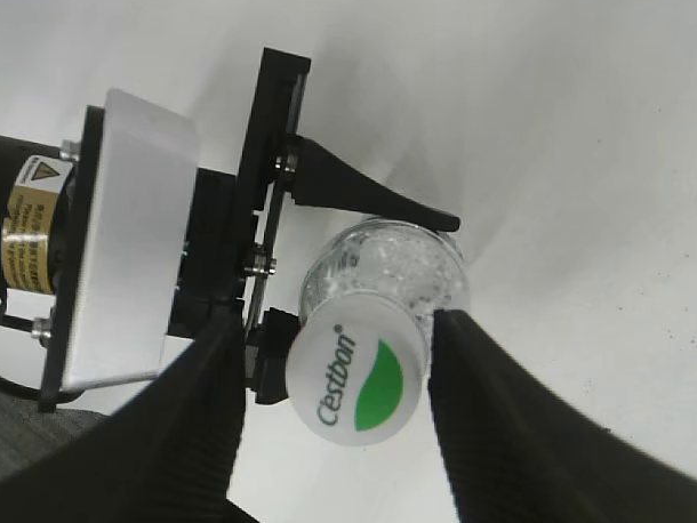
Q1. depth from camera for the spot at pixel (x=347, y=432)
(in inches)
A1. 5 inches

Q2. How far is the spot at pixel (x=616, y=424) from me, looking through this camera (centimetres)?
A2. 30 centimetres

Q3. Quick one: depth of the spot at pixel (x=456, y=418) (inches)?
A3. 4 inches

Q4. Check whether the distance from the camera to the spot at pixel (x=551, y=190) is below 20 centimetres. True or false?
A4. false

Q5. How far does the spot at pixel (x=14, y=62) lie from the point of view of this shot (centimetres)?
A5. 32 centimetres

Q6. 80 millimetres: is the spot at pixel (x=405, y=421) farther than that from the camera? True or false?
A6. true

